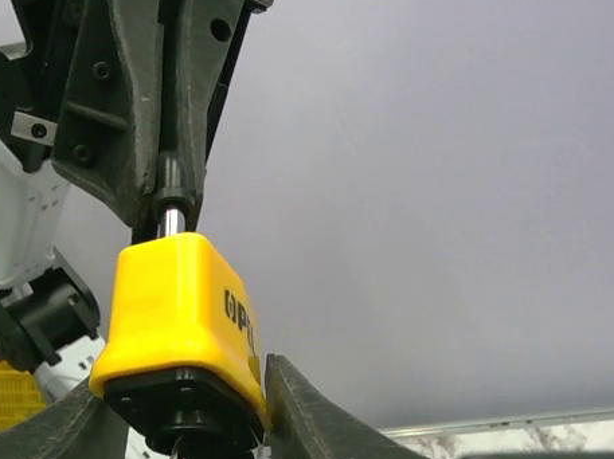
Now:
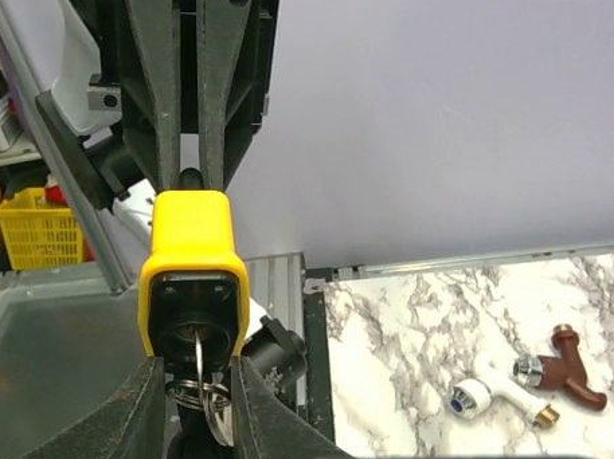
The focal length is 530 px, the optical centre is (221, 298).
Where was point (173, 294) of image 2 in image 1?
moved
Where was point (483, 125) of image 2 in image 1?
[419, 299]
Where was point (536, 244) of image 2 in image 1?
[493, 414]
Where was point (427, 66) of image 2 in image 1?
[360, 247]
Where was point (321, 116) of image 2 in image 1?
[268, 289]
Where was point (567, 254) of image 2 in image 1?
[522, 423]
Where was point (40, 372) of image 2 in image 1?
out of view
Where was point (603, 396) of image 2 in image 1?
out of view
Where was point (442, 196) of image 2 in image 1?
[392, 365]
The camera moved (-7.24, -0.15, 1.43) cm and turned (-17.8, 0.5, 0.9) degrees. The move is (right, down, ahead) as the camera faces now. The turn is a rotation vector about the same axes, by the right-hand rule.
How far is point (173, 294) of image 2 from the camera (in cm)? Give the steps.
Match in image 1: it moved, so can't triangulate
Estimated depth ≈ 13.4 cm
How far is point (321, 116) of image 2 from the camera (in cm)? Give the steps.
Match in image 1: (268, 289)
Lens distortion: small
Corrected for the turn = (268, 289) rotated by (17.8, -0.5, -0.9) degrees = (264, 117)
Parallax in x = 264 - 321 = -57 px
Pixels from centre = 264 - 221 = 43 px
Depth = (focal length · move right - pixels from centre · move ahead) / parallax = (530 · (-7.24) - 43 · 1.43) / (-57) = (-3837.2 - 61.49) / (-57) = -3898.69 / (-57) = 68.4 cm
